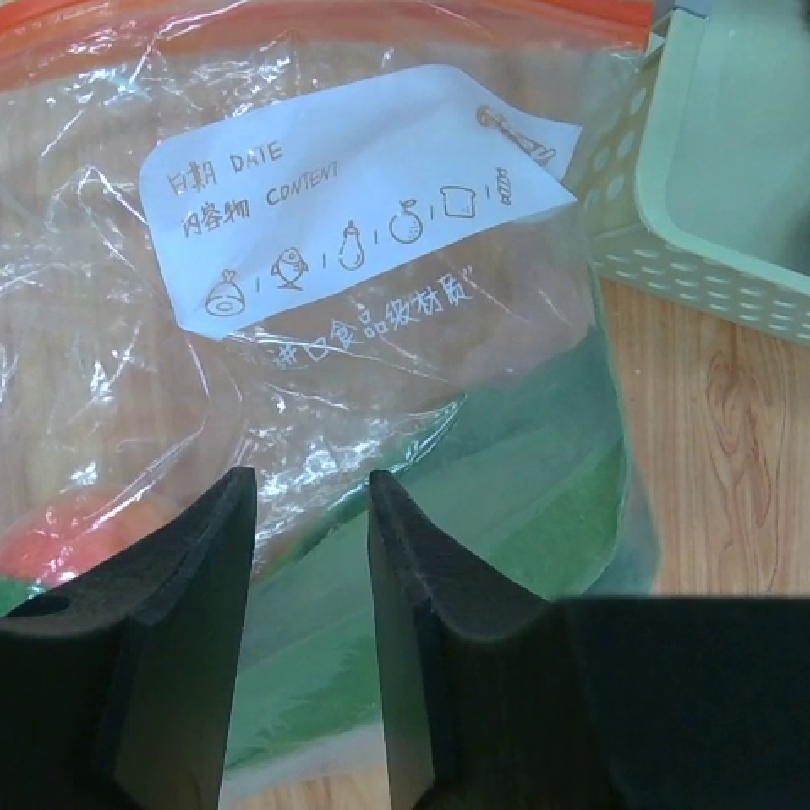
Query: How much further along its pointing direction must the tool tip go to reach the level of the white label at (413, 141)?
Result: About 8.5 centimeters along the axis.
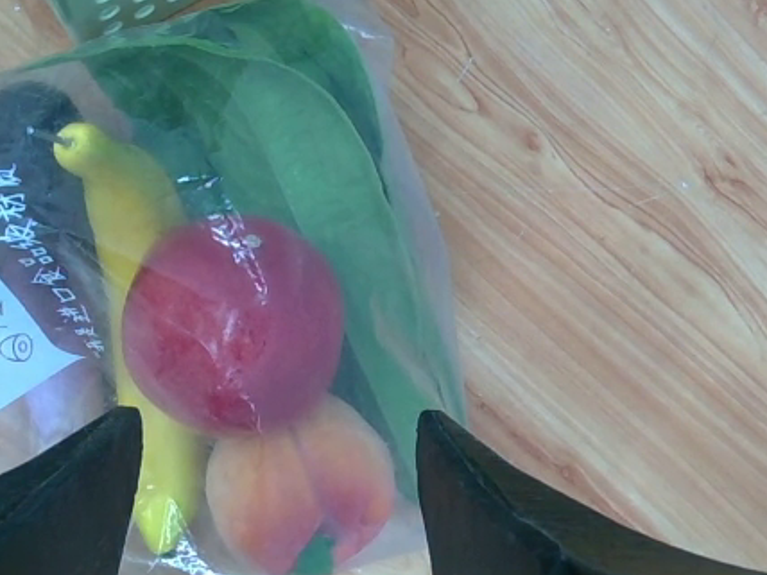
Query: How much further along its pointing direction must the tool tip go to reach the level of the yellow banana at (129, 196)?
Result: About 10.4 centimeters along the axis.
